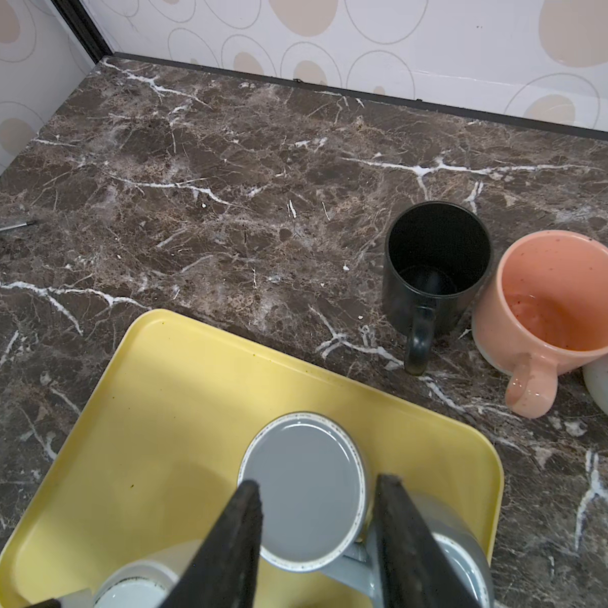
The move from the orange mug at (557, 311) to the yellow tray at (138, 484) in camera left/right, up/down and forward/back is 38 centimeters to the left, 15 centimeters down and 1 centimeter forward.
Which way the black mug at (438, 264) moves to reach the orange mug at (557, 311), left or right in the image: right.
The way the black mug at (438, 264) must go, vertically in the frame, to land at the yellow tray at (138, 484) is down.
